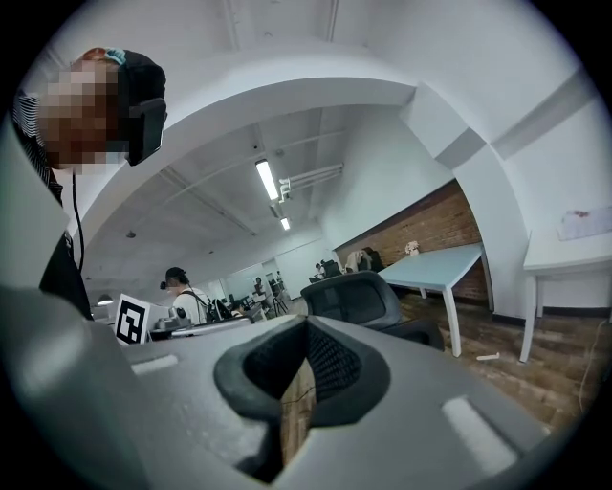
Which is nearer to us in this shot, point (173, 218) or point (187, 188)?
Should be point (187, 188).
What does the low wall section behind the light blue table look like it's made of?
Brown brick
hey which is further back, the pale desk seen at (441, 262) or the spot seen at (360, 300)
The pale desk, it's more distant.
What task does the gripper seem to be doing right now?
No clear task is visible; the gripper isn't holding anything, and people are standing or working around the room.
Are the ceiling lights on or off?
The ceiling lights are on.
